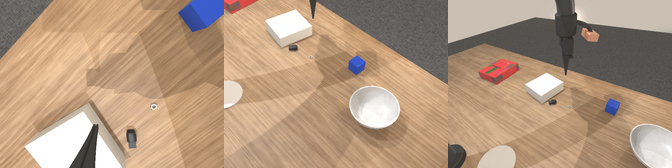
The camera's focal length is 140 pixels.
Which is nearer in depth, the block at 202,13 or the box at 70,140?
the block
Less than 18 inches from the camera: is that where the plug at 131,138 is? Answer yes or no.
yes
I'd like the distance from the camera to pixel 169,12. Round it.
9 inches
What is the depth value of the nut at 154,107? Round it.
10 inches
